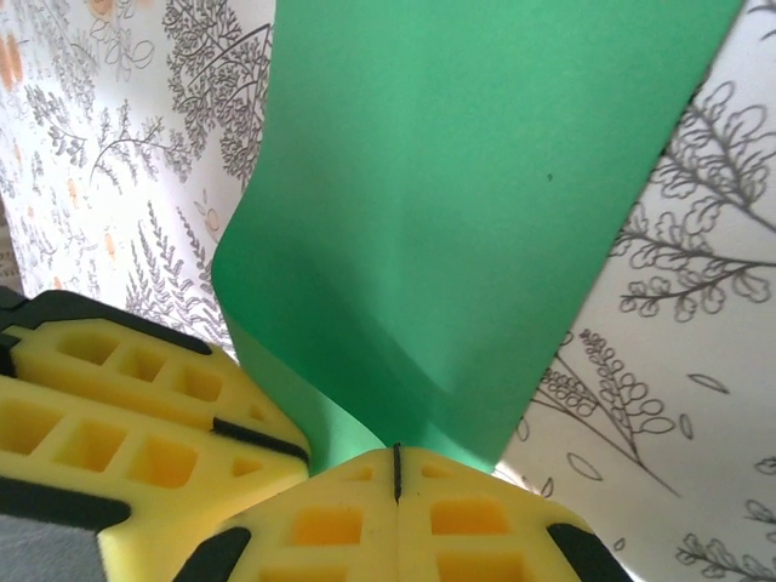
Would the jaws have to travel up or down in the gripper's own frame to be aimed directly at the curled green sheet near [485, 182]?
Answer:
up
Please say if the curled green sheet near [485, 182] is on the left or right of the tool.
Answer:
right
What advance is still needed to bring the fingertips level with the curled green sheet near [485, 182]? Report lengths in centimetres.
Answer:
1.5
